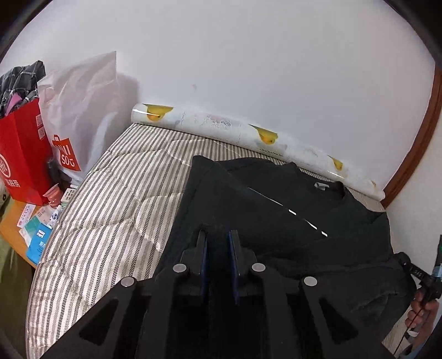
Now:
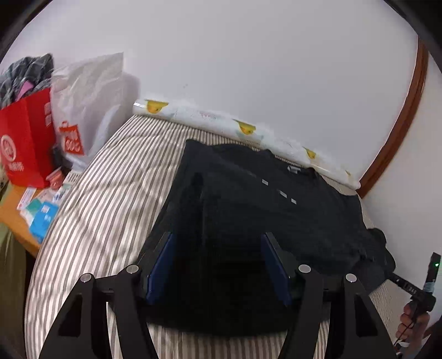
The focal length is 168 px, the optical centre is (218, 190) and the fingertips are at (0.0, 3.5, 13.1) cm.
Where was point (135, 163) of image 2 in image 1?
[128, 190]
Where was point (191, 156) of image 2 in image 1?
[198, 179]
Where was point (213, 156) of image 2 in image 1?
[224, 177]
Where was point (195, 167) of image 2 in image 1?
[203, 194]
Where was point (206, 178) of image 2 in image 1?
[216, 209]
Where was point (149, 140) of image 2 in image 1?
[148, 157]
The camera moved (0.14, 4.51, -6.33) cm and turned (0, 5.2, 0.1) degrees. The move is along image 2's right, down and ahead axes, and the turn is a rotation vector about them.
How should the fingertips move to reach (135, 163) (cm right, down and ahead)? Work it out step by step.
Match in image 1: (128, 190)
Lens distortion: large, but it has little effect on this depth
Corrected for the turn = (128, 190) rotated by (0, -5.2, -0.1) degrees = (107, 190)
Shift in x = 107 − 135 = -28 px
Pixels from centre = 107 − 218 = -111 px
Depth = (focal length × move right − pixels from centre × move ahead) / shift = (168 × 0.14 − (-111) × (-6.33)) / (-28) = (23.52 − 702.63) / (-28) = -679.11 / (-28) = 24.3 cm
Right of the camera ≈ -13.4 cm
Down from the camera ≈ -4.4 cm
Offset = (right, down, depth) − fingertips = (-13.4, -4.4, 24.3) − (0.0, 3.5, 13.1) = (-13.4, -7.9, 11.2) cm
Would the fingertips close on that exact spot? no
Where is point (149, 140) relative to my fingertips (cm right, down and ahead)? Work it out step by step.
Match in image 1: (148, 157)
Lens distortion: too large to triangulate
Depth by eye ≈ 30.3 cm
Right of the camera ≈ -13.7 cm
Down from the camera ≈ -10.0 cm
Offset = (right, down, depth) − fingertips = (-13.7, -10.0, 30.3) − (0.0, 3.5, 13.1) = (-13.7, -13.5, 17.2) cm
Would the fingertips close on that exact spot? no
